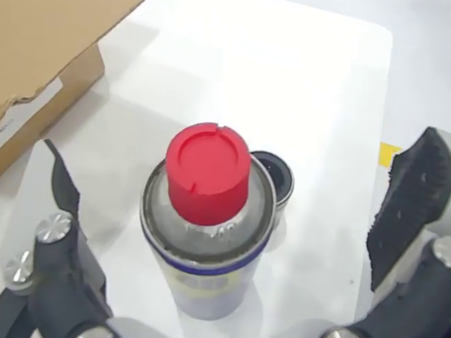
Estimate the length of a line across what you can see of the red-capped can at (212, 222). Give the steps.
Actual size ≈ 5.8 cm
Endpoints: (143, 193), (265, 245)
Size in the image = √((265 - 143)² + (245 - 193)²) = 133 px
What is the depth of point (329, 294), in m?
0.272
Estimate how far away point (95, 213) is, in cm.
30.9
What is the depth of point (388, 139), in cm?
121.3
